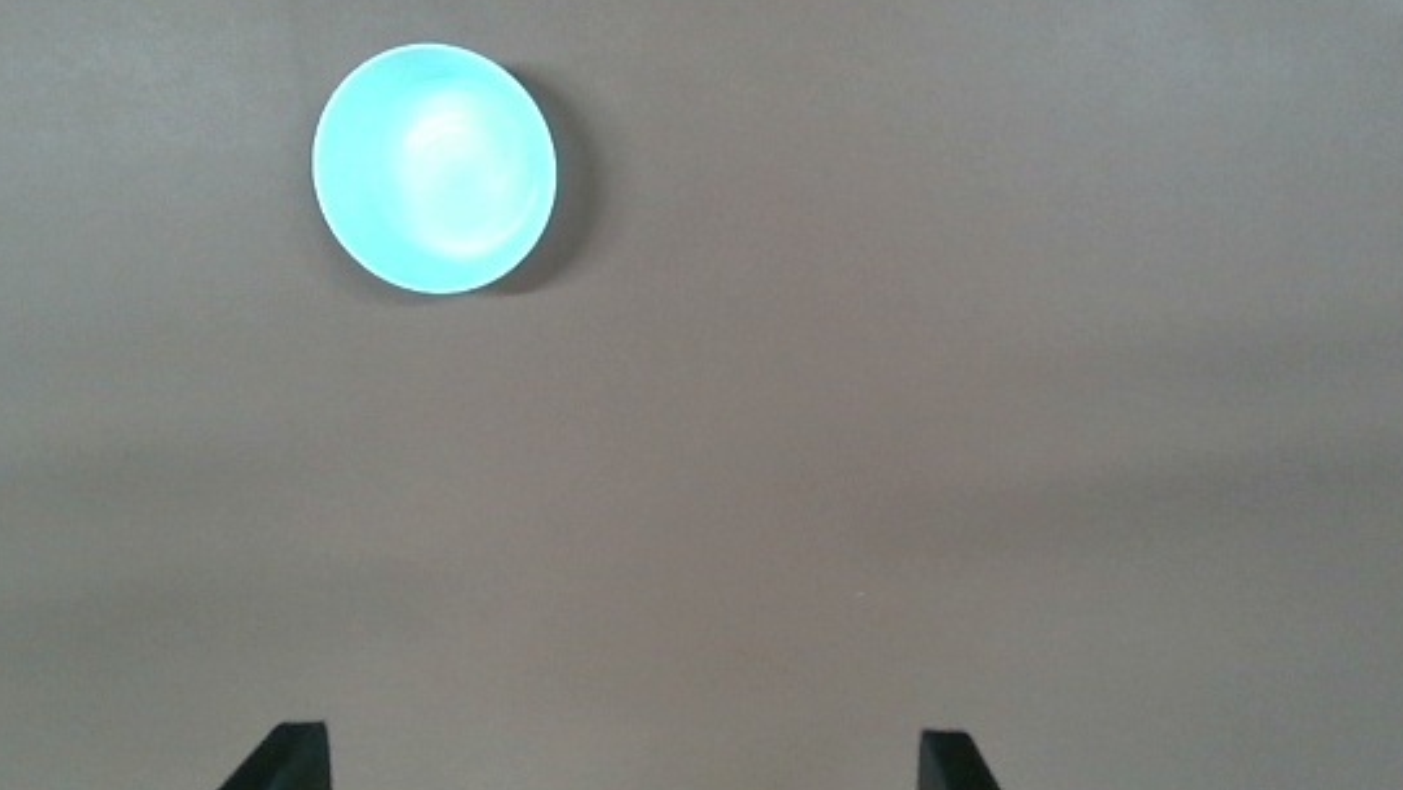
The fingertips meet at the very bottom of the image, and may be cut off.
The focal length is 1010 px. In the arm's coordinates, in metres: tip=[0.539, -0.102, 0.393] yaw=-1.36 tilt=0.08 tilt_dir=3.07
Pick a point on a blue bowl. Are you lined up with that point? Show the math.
Blue bowl: at (437, 170)
Where the gripper would land: (689, 355)
Offset right in the picture ≈ -0.131 m
Offset up in the picture ≈ 0.102 m
Picture right, in the arm's axes = (cos(yaw), sin(yaw)) = (cos(-1.36), sin(-1.36)) = (0.209, -0.978)
Picture up, in the arm's axes = (-sin(yaw), cos(yaw)) = (0.978, 0.209)
Move = offset right × picture right + offset up × picture up = -0.131 × (0.209, -0.978) + 0.102 × (0.978, 0.209) = (0.072, 0.149) m
Goal = tip + move = (0.539, -0.102) + (0.072, 0.149) = (0.611, 0.047) m
Length of the move = √(0.072² + 0.149²) = 0.165 m
Lined up (within 0.02 m)? 0.165 ≥ 0.02, so no
